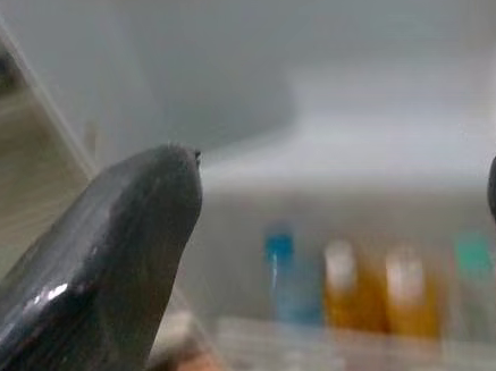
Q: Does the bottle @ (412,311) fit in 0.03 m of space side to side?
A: No.
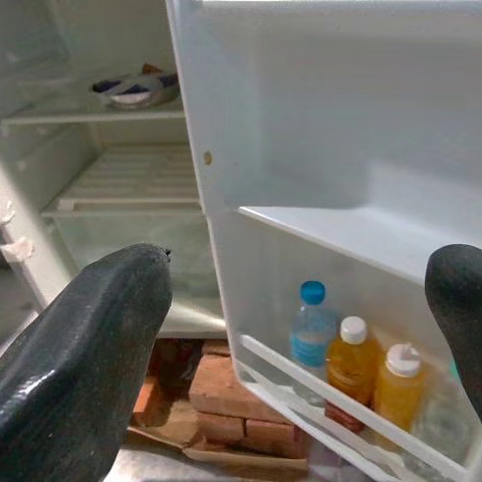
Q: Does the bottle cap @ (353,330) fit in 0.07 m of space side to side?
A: Yes.
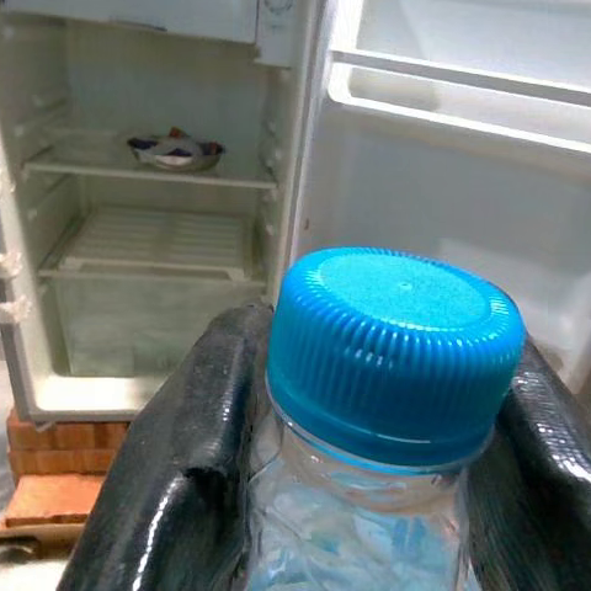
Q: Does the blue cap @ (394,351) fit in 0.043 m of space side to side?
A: Yes.
